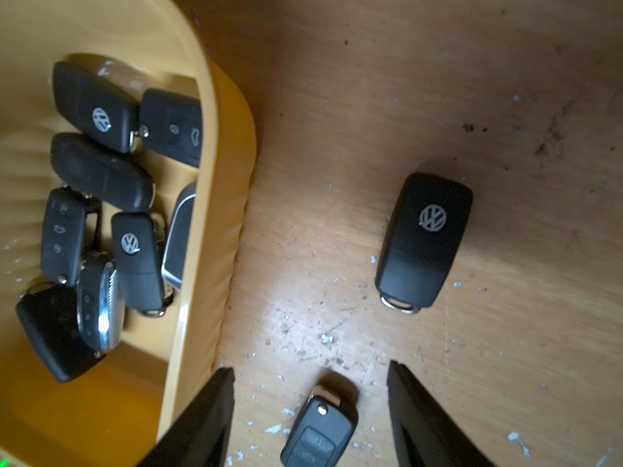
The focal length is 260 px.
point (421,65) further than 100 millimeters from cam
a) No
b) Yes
b
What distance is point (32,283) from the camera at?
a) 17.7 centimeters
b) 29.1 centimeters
a
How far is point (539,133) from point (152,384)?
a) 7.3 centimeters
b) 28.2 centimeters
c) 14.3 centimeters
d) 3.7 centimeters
b
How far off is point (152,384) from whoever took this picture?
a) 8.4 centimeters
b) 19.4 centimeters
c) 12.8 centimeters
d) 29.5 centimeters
b
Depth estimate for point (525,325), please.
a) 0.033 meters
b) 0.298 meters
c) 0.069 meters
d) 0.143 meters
d
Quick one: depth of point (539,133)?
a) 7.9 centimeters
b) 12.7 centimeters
b
